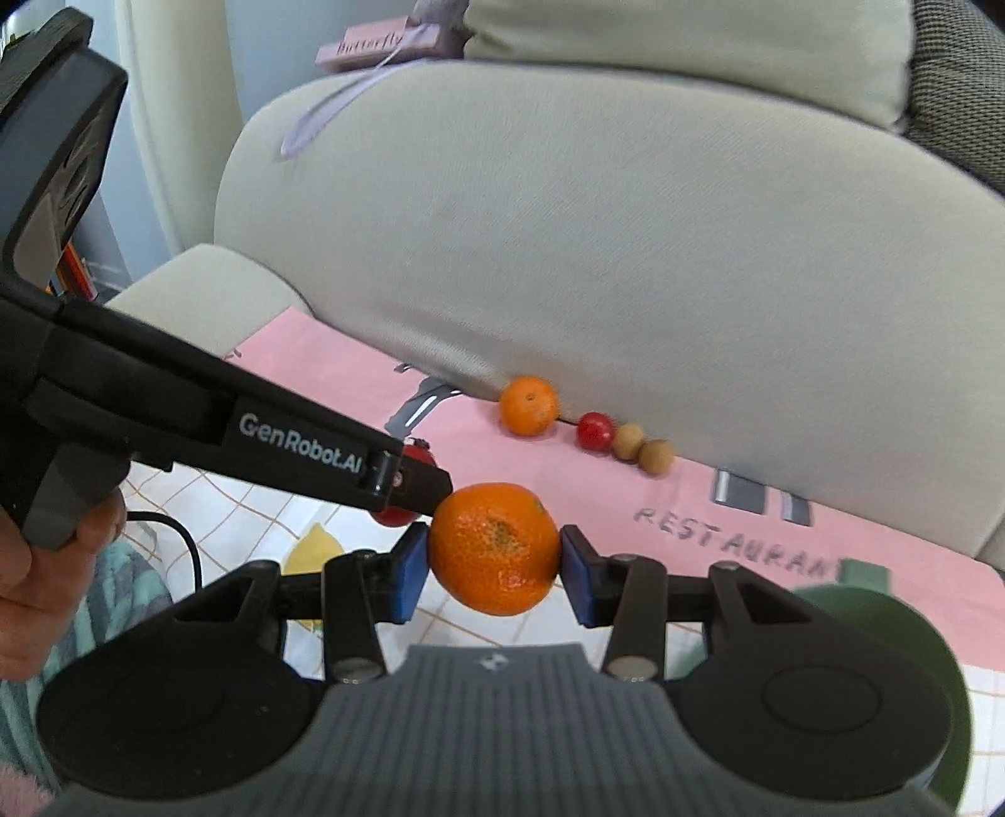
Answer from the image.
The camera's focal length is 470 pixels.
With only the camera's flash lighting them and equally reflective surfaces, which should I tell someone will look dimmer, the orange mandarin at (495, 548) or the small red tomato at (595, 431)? the small red tomato
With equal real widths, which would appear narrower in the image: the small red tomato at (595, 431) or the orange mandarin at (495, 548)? the small red tomato
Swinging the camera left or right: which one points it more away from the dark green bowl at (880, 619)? left
